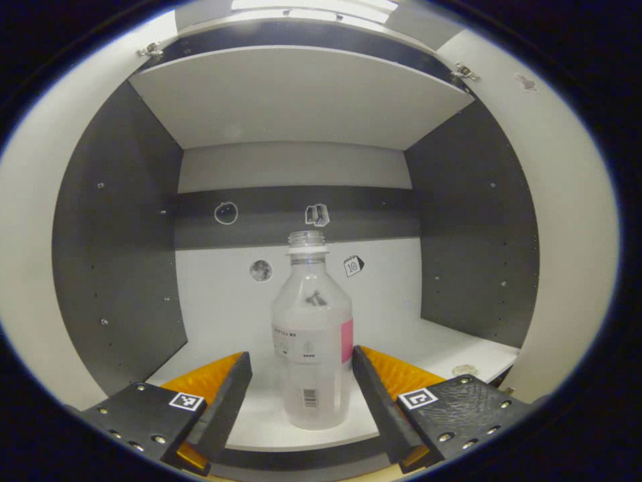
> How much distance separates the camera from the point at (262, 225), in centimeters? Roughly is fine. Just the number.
38
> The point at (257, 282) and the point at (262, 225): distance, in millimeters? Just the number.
119
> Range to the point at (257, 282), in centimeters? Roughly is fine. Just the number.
37
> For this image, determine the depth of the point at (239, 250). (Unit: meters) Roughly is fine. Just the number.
0.36
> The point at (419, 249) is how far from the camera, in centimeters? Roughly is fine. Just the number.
45
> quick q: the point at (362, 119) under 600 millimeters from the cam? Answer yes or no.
yes
